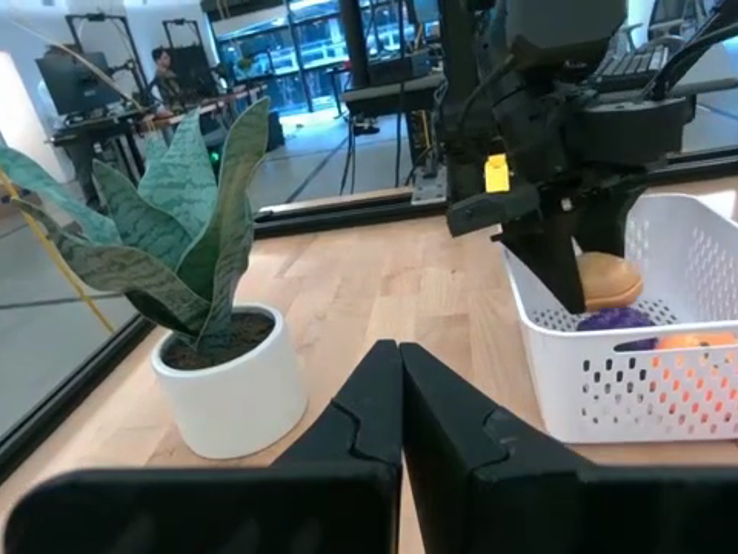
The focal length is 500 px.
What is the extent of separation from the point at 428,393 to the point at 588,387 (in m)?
0.22

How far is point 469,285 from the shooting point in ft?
1.66

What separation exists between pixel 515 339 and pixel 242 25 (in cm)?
464.7

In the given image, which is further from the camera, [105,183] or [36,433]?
[36,433]

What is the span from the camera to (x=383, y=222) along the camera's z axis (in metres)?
0.72

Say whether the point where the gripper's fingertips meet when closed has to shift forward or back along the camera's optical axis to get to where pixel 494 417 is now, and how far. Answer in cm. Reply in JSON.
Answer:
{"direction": "back", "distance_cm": 3.9}

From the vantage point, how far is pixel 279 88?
4.41 metres

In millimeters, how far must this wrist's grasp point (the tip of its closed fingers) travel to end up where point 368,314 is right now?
383

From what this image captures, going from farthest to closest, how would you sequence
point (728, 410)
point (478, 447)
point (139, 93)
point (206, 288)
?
point (139, 93)
point (206, 288)
point (728, 410)
point (478, 447)

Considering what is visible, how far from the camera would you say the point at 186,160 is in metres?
0.35

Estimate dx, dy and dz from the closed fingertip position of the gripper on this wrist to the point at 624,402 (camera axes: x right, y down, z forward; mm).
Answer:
(129, 47, 157)

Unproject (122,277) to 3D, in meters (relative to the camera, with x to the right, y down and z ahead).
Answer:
(-0.142, 0.000, 0.282)

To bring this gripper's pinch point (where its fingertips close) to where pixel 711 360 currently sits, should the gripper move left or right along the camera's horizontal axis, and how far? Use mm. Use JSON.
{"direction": "right", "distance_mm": 158}

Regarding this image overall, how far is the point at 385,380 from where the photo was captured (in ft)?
0.28

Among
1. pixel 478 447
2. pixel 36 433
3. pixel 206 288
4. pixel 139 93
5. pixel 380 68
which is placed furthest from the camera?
pixel 139 93

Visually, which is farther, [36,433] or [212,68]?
[212,68]

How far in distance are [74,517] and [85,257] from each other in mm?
263

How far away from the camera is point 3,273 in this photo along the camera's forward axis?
12.808 ft

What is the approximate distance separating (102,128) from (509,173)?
436.0cm

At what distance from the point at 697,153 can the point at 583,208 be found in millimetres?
421

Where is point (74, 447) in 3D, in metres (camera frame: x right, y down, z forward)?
(-0.235, 0.136, 0.387)

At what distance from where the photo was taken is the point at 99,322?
2.70 meters

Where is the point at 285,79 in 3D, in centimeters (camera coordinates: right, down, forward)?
(-74.1, -174.1, 437.8)

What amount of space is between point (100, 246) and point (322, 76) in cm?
444.5

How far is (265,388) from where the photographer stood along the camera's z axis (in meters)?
0.34

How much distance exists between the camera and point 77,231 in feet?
0.93

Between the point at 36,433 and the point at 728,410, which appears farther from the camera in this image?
the point at 36,433
